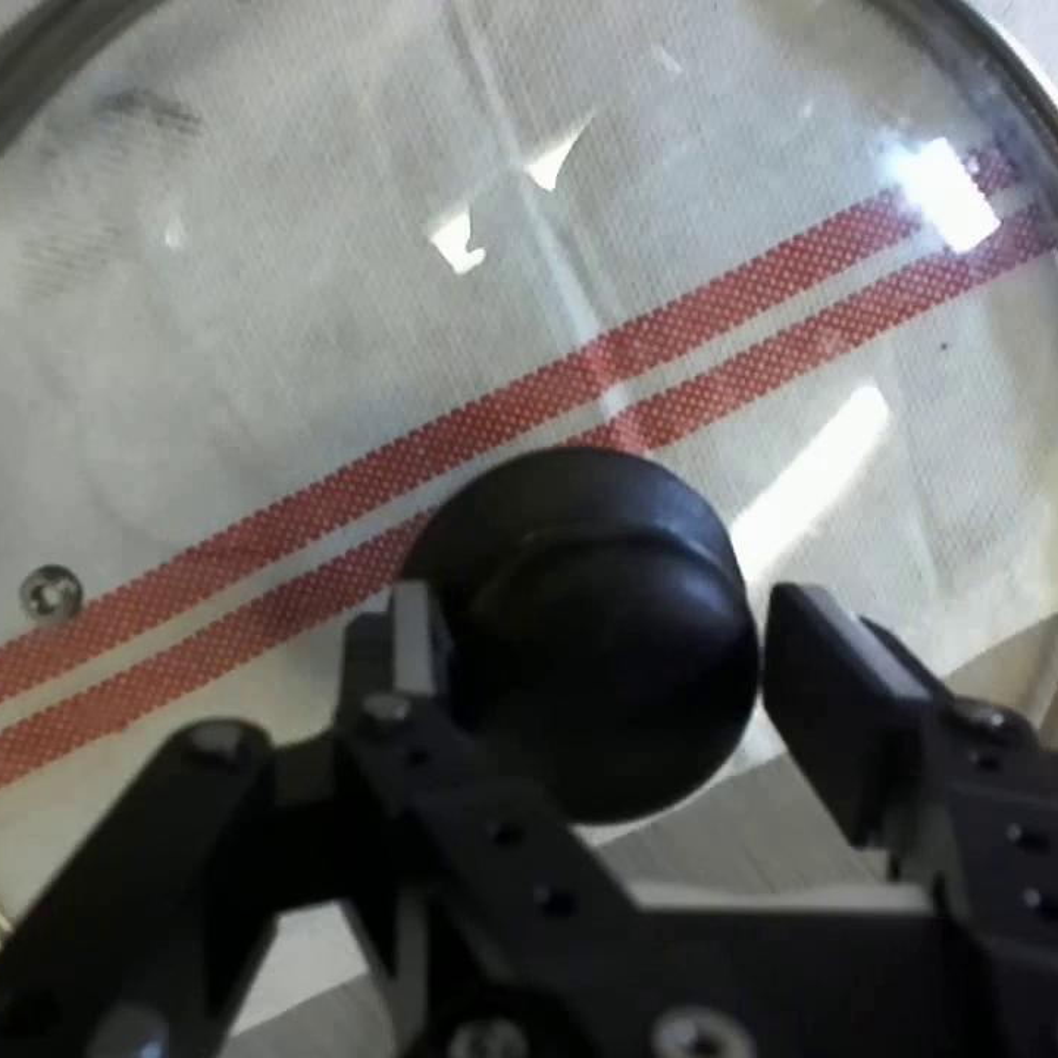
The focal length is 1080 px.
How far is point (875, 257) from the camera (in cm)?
20.0
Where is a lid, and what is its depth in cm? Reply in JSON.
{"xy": [478, 388], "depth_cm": 19.6}
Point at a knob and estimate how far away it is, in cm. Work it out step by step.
Pixel: (610, 682)
Edge pixels: (528, 454), (658, 812)
Size in pixels = √((658 - 528)² + (812 - 454)²) = 381 px
Physical size ≈ 5.8 cm
Distance = focal length × physical size / size in pixels = 1080 × 5.8 / 381 = 16.4 cm
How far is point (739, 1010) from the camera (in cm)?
7.5
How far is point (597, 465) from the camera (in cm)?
17.0
